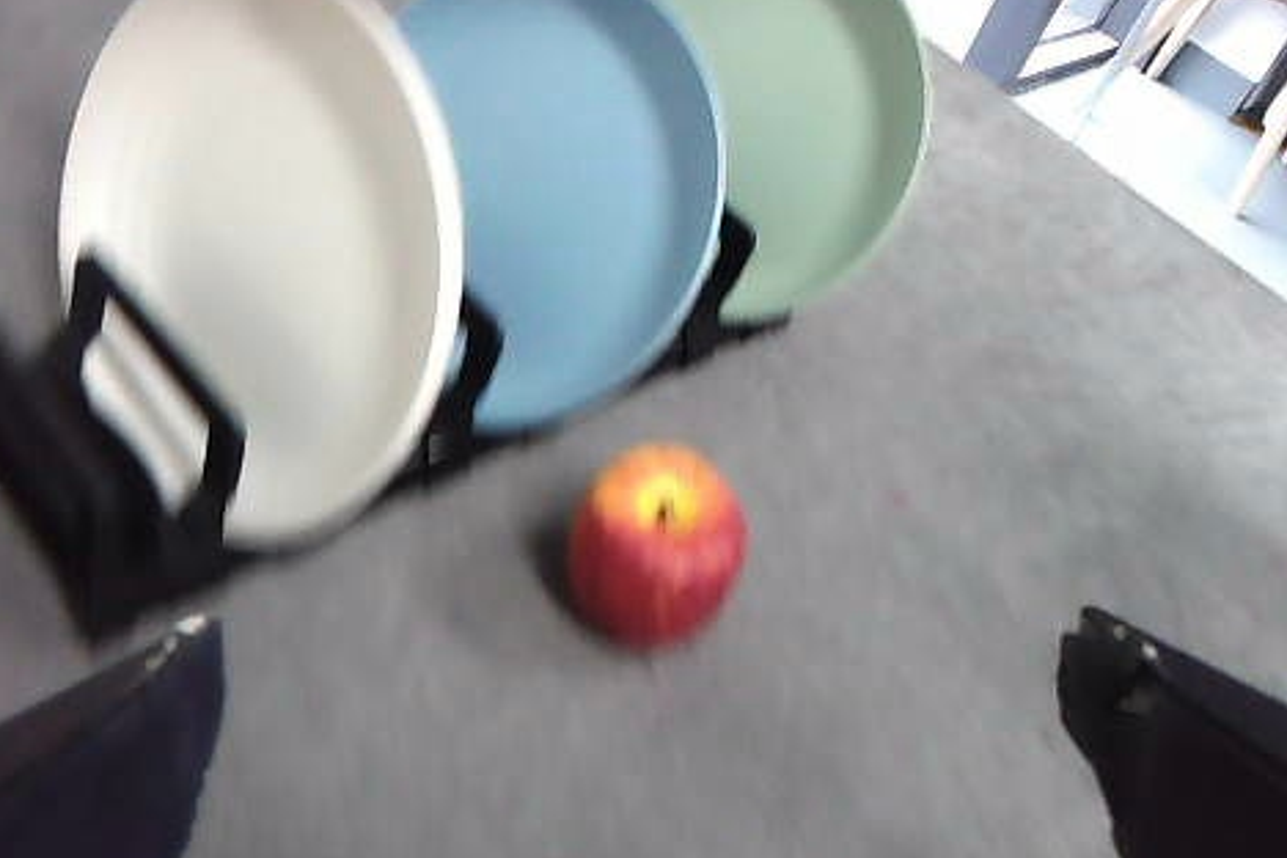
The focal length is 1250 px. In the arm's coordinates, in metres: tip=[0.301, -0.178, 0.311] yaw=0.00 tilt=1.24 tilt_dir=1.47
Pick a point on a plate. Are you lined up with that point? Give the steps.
Plate: at (259, 180)
Spot straight below the gripper: below the picture
Gap right in the picture ≈ -0.106 m
Gap up in the picture ≈ 0.342 m
Picture right, in the arm's axes = (cos(yaw), sin(yaw)) = (cos(0.00), sin(0.00)) = (1.000, 0.000)
Picture up, in the arm's axes = (-sin(yaw), cos(yaw)) = (0.000, 1.000)
Move = gap right × picture right + gap up × picture up = -0.106 × (1.000, 0.000) + 0.342 × (0.000, 1.000) = (-0.106, 0.342) m
Target = tip + move = (0.301, -0.178) + (-0.106, 0.342) = (0.195, 0.164) m
Distance to move = √((-0.106)² + 0.342²) = 0.358 m
Lined up (within 0.02 m)? 0.358 ≥ 0.02, so no
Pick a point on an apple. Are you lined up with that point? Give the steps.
Apple: at (658, 537)
Spot straight below the gripper: below the picture
Gap right in the picture ≈ 0.067 m
Gap up in the picture ≈ 0.241 m
Picture right, in the arm's axes = (cos(yaw), sin(yaw)) = (cos(0.00), sin(0.00)) = (1.000, 0.000)
Picture up, in the arm's axes = (-sin(yaw), cos(yaw)) = (0.000, 1.000)
Move = gap right × picture right + gap up × picture up = 0.067 × (1.000, 0.000) + 0.241 × (0.000, 1.000) = (0.067, 0.241) m
Target = tip + move = (0.301, -0.178) + (0.067, 0.241) = (0.368, 0.063) m
Distance to move = √(0.067² + 0.241²) = 0.250 m
Lined up (within 0.02 m)? 0.250 ≥ 0.02, so no
